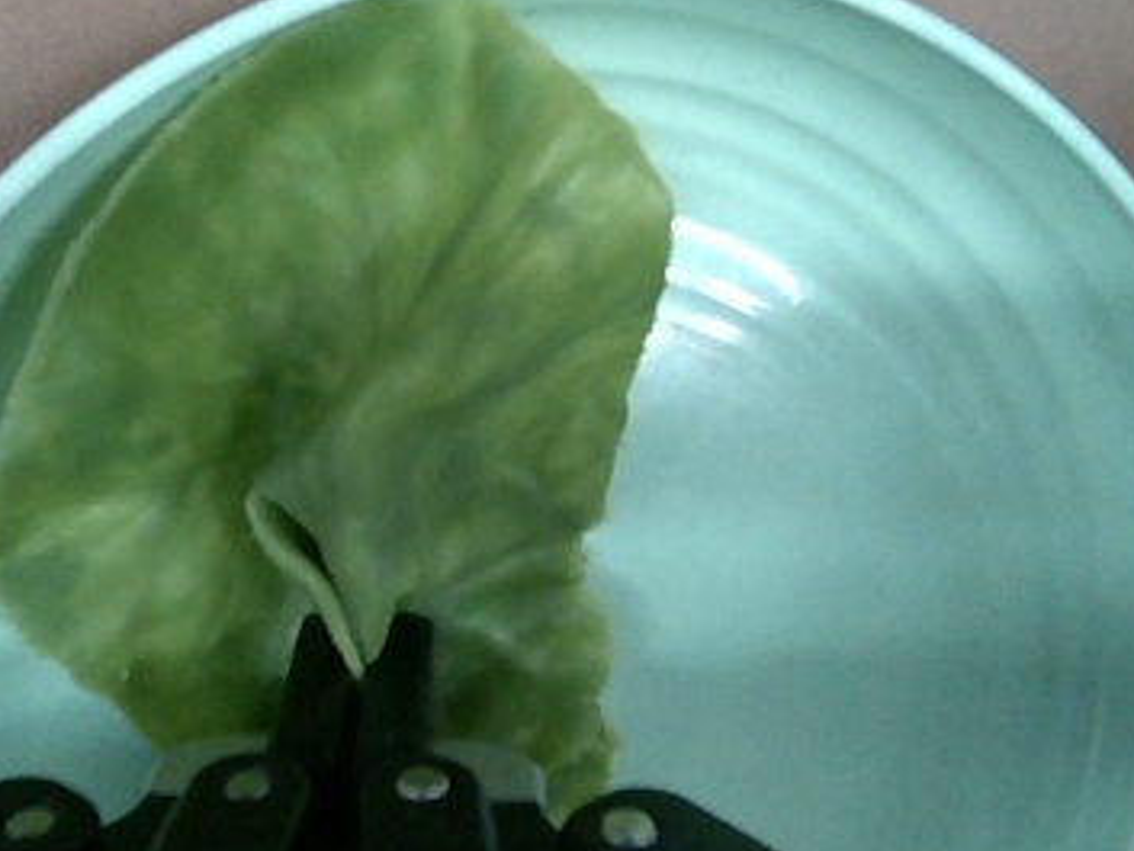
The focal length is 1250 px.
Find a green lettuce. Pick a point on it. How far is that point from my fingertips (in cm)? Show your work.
Where the fingertips would meet: pixel (365, 728), depth: about 16.4 cm
Green lettuce: pixel (322, 380), depth: about 14.4 cm
Forward = object depth - fingertip depth = 14.4 - 16.4 = -2.0 cm
Right of the fingertips: about -0.4 cm
Down from the fingertips: about -4.8 cm
Distance = sqrt(forward^2 + right^2 + down^2) = sqrt((-2.0)^2 + (-0.4)^2 + (-4.8)^2) = 5.2 cm
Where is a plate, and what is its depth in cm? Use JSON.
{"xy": [942, 541], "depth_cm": 17.3}
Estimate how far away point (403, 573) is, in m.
0.145
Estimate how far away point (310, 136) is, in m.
0.141
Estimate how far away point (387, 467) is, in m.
0.144
